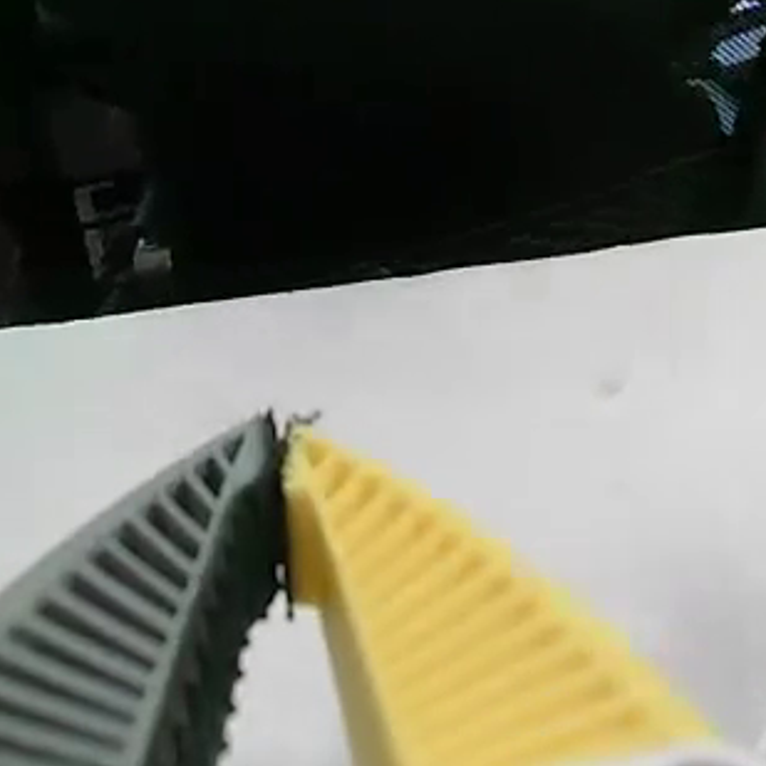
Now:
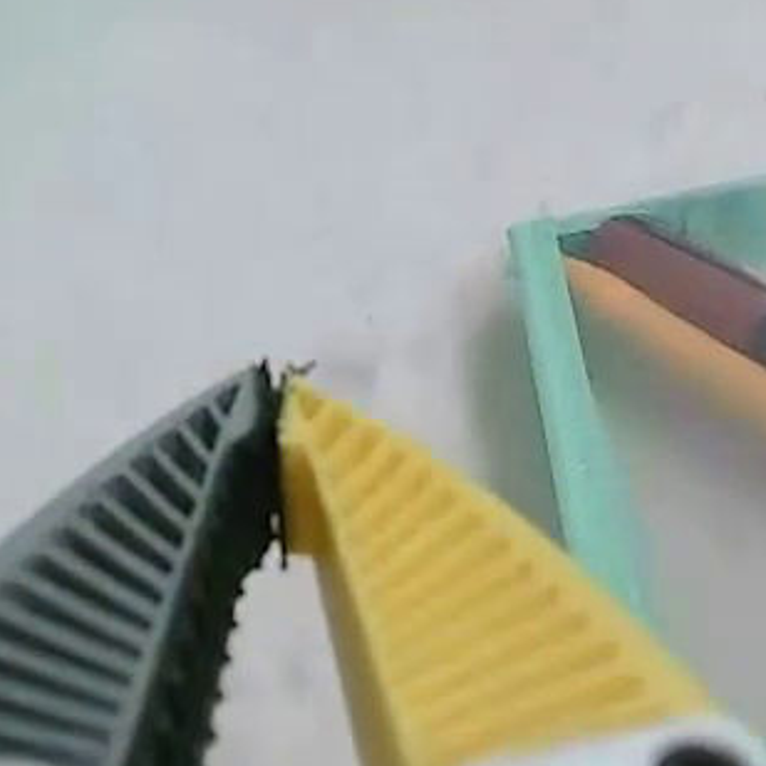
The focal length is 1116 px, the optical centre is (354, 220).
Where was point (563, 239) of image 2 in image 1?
hidden
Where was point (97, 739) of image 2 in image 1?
on the gripper
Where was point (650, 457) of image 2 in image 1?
out of view
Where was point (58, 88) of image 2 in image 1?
[27, 499]
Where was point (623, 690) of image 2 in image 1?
on the gripper
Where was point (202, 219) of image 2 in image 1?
hidden
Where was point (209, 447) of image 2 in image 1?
on the gripper
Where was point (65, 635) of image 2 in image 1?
on the gripper
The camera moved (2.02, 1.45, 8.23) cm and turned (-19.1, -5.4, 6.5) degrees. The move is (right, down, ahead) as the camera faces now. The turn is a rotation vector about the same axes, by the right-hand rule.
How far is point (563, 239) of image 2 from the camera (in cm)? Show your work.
Match in image 1: hidden, so can't triangulate
Depth by eye ~ 26.3 cm
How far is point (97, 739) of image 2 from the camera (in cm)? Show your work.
Match in image 1: it moves with the camera, so can't triangulate
Depth by eye ~ 8.3 cm
